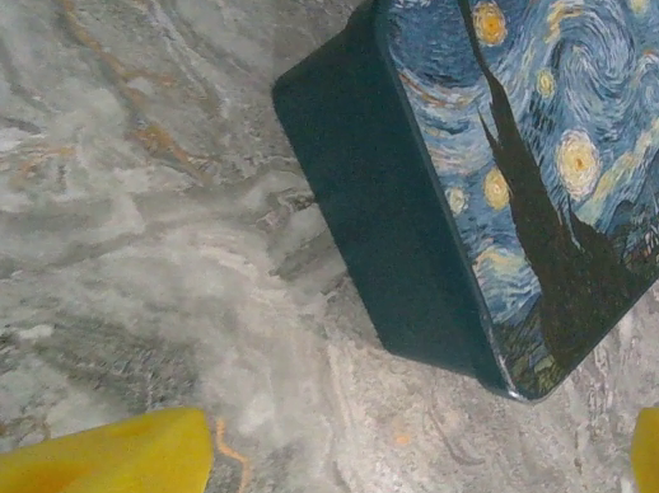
How far laterally do the gripper fingers have to travel to be aligned with the starry night case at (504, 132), in millimeters?
right 26

What's the distance from my viewpoint to the starry night case, in millimeters? Digits only.
143

Vertical offset of the starry night case w.r.t. gripper axis, end-effector frame. In millimeters, please.
up 39

